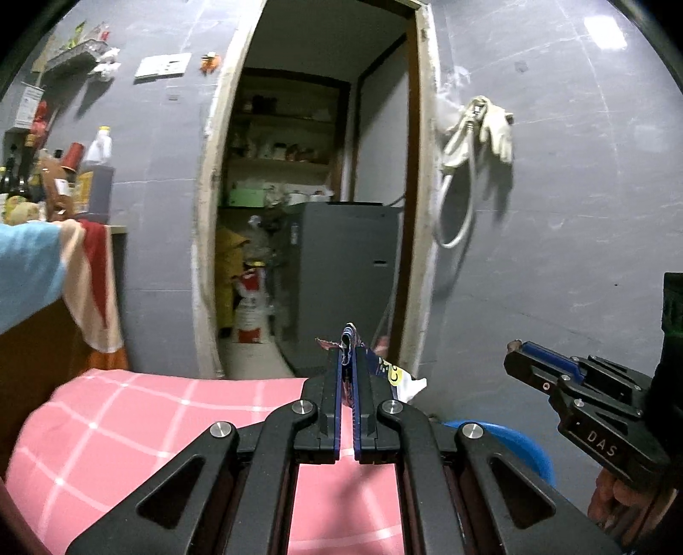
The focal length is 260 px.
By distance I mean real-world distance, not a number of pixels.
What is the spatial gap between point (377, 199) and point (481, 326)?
39.95 inches

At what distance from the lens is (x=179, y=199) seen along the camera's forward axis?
0.561 meters

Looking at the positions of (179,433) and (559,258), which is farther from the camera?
(559,258)

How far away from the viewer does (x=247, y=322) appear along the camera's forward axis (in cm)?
156.7

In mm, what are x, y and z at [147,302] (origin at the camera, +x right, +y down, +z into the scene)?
(-540, 41, 575)

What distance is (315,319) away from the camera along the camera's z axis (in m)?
1.162

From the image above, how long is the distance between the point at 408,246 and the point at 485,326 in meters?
0.399

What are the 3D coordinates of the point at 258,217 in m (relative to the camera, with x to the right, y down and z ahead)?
(-0.541, -0.451, 1.569)

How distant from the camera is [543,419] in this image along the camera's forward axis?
20.09 inches

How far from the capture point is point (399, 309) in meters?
0.995

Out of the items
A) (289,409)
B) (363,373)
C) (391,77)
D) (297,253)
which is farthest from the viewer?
(391,77)

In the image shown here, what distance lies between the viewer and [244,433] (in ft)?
0.236

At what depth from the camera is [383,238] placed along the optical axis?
1239mm

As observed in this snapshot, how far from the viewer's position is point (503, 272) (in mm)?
700

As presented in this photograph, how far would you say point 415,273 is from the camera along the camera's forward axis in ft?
2.996

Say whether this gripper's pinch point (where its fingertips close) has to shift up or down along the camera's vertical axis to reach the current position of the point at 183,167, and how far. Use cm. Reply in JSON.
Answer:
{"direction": "up", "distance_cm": 35.2}

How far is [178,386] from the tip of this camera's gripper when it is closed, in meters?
0.329

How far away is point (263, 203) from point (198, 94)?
119.7 cm

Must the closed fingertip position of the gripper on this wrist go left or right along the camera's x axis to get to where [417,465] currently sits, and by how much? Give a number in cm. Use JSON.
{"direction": "right", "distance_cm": 1.9}

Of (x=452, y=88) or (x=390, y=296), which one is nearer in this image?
(x=452, y=88)

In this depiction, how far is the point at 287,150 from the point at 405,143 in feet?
3.299

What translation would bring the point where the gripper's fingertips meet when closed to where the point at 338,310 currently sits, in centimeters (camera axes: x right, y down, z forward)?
(-2.0, 6.9, 107.4)

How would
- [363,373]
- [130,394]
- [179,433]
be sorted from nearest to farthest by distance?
[363,373], [179,433], [130,394]

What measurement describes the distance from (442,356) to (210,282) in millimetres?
860

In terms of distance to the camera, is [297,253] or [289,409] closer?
[289,409]

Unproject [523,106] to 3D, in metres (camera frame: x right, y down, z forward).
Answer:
(0.561, -0.561, 0.516)

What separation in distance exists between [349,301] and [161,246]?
841mm
